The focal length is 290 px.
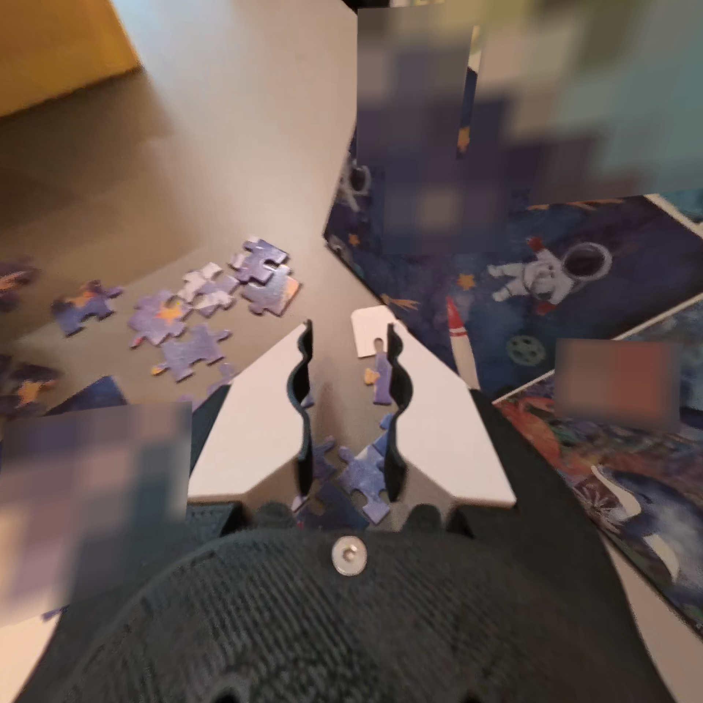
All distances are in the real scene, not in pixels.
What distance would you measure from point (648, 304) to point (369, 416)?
0.13 metres

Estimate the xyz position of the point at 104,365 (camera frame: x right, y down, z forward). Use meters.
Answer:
(-0.150, 0.009, 0.179)

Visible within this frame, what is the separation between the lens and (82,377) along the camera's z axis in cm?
17.7

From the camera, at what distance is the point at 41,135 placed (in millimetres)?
228

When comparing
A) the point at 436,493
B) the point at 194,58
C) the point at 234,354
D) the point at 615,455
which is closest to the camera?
the point at 436,493

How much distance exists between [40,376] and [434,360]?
22.7 cm

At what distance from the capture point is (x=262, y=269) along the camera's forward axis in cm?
19.4

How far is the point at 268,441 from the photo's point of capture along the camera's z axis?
0.07 metres

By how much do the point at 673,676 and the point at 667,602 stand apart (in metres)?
0.03

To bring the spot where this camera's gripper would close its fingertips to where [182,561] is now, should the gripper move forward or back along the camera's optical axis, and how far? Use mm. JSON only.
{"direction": "back", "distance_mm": 103}

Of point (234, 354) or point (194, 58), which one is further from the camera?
point (194, 58)

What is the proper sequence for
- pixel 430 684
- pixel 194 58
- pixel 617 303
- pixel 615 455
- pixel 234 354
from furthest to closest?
pixel 194 58, pixel 234 354, pixel 615 455, pixel 617 303, pixel 430 684

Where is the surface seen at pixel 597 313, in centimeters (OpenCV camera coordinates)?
(9.0, -1.4, 10.8)

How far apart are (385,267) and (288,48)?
24.2cm

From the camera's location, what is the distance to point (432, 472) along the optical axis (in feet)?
0.22

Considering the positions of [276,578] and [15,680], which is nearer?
[276,578]

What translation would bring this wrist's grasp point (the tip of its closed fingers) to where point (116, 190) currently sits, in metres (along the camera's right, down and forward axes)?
(-0.170, -0.102, 0.061)

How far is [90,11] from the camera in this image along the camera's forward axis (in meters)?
0.20

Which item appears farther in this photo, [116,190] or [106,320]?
[116,190]

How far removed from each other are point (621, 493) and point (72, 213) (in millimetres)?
365

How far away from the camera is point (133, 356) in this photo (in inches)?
7.10

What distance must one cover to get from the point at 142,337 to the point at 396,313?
15.8 centimetres

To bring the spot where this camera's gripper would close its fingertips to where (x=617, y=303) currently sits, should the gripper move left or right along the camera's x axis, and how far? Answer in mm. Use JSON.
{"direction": "right", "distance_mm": 93}

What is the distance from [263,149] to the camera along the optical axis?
22.5 cm

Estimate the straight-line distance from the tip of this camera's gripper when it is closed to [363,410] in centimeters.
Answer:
5.3

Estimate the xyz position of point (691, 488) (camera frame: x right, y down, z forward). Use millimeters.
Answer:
(129, 52, 112)

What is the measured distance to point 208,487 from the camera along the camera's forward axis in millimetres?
64
